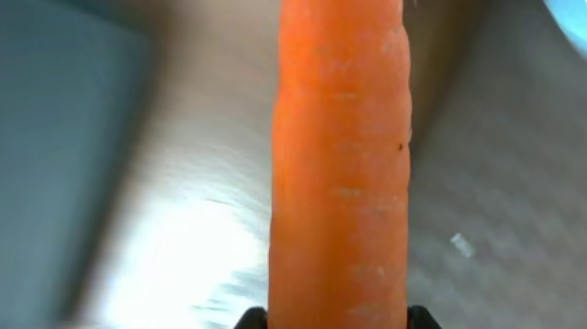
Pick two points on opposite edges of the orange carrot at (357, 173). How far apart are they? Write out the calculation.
Physical size ≈ 2.5 cm
Edge pixels: (273, 172), (408, 174)
Size in the image = √((408 − 273)² + (174 − 172)²) = 135 px
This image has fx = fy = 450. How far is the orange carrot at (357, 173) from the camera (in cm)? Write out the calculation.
Depth = focal length × physical size ÷ size in the image = 450 × 2.5 ÷ 135 = 8.3 cm
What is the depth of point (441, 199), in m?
0.215
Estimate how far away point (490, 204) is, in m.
0.218
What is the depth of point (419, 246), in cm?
21.7
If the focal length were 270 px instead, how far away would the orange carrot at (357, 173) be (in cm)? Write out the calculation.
Depth = focal length × physical size ÷ size in the image = 270 × 2.5 ÷ 135 = 5.0 cm
